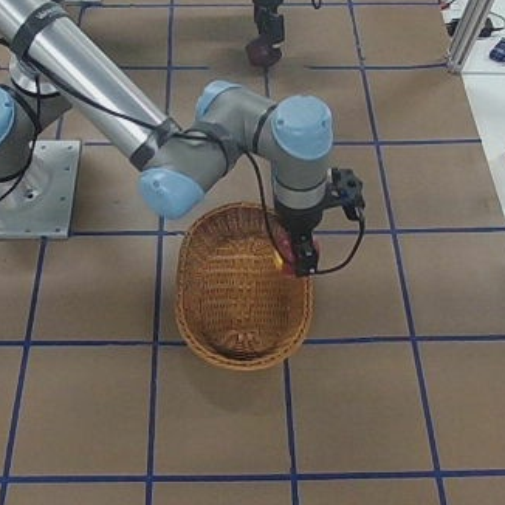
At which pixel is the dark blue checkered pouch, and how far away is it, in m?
(504, 50), 1.522 m
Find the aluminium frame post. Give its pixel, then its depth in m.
(482, 11), 1.262 m
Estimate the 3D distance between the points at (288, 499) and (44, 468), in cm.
41.0
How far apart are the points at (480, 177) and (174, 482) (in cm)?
90.2
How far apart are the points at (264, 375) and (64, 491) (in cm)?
39.0
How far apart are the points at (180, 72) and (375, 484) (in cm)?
101.9
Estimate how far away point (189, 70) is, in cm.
141.1
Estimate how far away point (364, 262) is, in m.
1.147
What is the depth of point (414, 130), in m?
1.311
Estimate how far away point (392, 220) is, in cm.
119.1
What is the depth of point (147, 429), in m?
0.983
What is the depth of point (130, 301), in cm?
110.5
